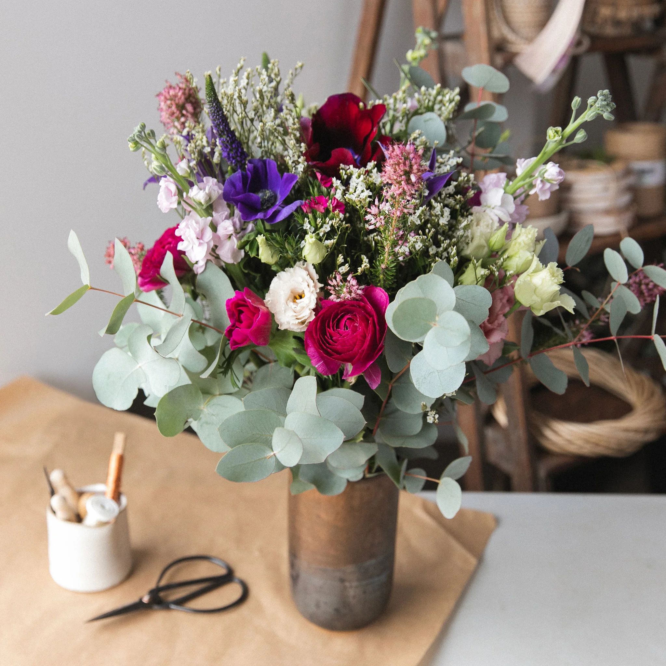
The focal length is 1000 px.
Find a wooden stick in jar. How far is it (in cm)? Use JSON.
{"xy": [116, 467], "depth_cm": 108.1}
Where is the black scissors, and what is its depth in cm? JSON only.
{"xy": [181, 601], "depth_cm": 106.6}
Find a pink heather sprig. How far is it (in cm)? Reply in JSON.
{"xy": [178, 104], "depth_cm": 88.6}
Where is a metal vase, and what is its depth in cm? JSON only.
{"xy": [343, 552], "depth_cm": 99.3}
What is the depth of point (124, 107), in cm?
134.4
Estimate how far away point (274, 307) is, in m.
0.829
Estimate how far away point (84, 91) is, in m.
1.295
